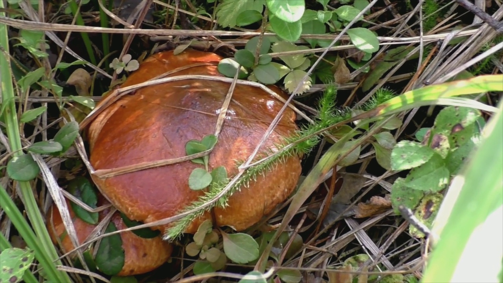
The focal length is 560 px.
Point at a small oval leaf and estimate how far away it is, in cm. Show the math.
Location: (45, 147)
Edges: (26, 148), (62, 146)
Apparent span = sqrt((62 - 26)^2 + (148 - 146)^2) = 36 px
Real span: about 1.5 cm
Distance from the camera = focal length * real span / apparent span = 560 * 1.5 / 36 = 23.3 cm
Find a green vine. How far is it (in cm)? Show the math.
Location: (264, 166)
Edges: (163, 237), (386, 90)
Apparent span = sqrt((386 - 163)^2 + (237 - 90)^2) = 267 px
Real span: about 11.7 cm
Distance from the camera = focal length * real span / apparent span = 560 * 11.7 / 267 = 24.5 cm
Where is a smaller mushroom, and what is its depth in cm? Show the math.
Location: (131, 241)
Edges: (46, 217), (167, 259)
Apparent span = sqrt((167 - 46)^2 + (259 - 217)^2) = 128 px
Real span: about 5.8 cm
Distance from the camera = focal length * real span / apparent span = 560 * 5.8 / 128 = 25.4 cm
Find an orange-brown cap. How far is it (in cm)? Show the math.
Location: (183, 123)
Edges: (88, 132), (300, 159)
Apparent span = sqrt((300 - 88)^2 + (159 - 132)^2) = 214 px
Real span: about 9.2 cm
Distance from the camera = focal length * real span / apparent span = 560 * 9.2 / 214 = 24.1 cm
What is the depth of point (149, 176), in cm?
23.3
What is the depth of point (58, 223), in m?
0.25
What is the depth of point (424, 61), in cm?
26.5
